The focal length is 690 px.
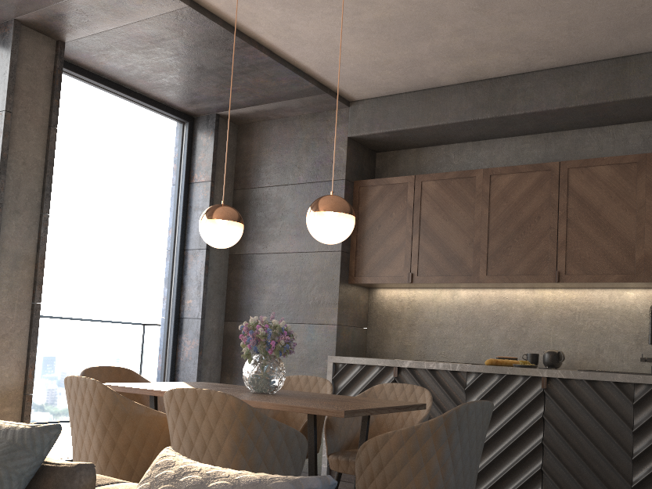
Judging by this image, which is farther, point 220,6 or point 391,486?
point 220,6

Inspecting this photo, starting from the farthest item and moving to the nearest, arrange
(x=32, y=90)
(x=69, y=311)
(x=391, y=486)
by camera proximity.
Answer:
(x=69, y=311) > (x=32, y=90) > (x=391, y=486)

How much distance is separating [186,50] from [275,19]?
78 centimetres

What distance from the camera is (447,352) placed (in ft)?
18.0

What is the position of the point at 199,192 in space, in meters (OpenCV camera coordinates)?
(-1.11, -0.46, 6.13)

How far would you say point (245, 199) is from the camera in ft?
20.6

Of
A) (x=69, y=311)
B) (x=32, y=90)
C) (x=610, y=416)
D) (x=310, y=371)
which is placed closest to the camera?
(x=610, y=416)

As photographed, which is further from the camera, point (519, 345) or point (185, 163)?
point (185, 163)

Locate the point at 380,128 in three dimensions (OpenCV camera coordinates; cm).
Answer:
(44, -92, 561)

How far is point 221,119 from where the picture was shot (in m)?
6.26

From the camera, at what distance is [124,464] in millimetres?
2830

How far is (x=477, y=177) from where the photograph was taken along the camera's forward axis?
17.2ft

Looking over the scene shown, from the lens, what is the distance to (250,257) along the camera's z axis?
6138 mm

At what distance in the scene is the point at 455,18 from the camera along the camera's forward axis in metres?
4.30

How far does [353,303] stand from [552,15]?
268 cm

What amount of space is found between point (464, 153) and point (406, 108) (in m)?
0.63

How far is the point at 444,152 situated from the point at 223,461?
3.90 meters

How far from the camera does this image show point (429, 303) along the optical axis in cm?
566

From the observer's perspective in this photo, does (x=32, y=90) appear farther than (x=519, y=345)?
No

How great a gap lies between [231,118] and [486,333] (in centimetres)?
293

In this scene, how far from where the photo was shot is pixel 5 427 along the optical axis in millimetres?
1802

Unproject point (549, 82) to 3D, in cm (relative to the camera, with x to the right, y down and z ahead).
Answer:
(157, -113, 490)

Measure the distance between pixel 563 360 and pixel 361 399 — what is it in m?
2.05
